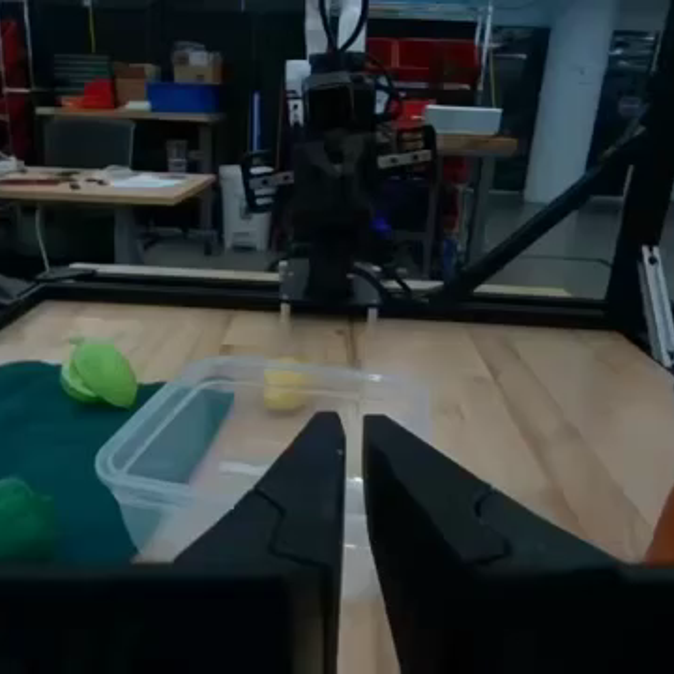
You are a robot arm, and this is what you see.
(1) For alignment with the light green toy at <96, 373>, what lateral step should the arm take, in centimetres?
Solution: left by 17.8
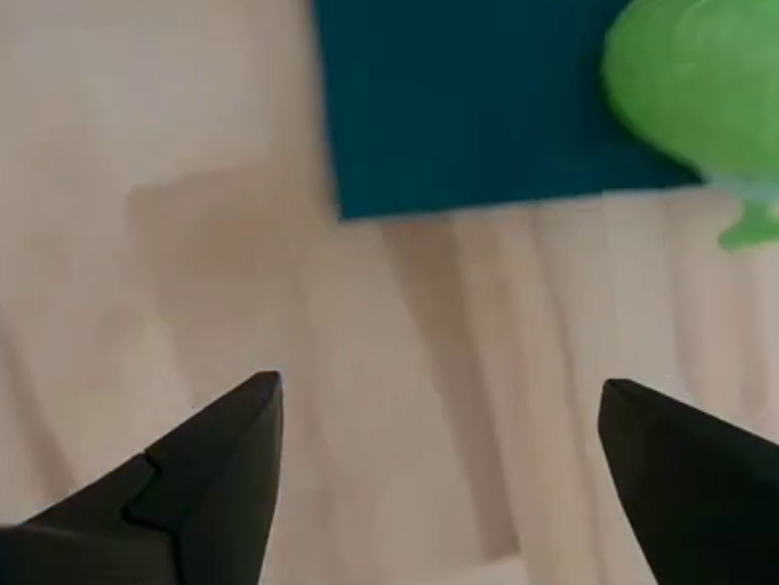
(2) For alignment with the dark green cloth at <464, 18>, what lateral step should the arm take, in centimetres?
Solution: right by 1.3
